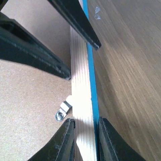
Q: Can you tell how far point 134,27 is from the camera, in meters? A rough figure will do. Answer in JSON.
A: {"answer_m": 0.12}
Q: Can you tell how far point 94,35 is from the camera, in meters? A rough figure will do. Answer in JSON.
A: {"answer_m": 0.09}
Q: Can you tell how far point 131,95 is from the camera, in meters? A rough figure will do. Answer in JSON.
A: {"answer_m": 0.10}
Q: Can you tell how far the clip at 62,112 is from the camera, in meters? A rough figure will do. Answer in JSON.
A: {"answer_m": 0.11}
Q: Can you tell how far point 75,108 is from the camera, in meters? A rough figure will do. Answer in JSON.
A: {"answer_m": 0.09}
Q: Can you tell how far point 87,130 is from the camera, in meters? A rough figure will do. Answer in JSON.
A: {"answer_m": 0.09}
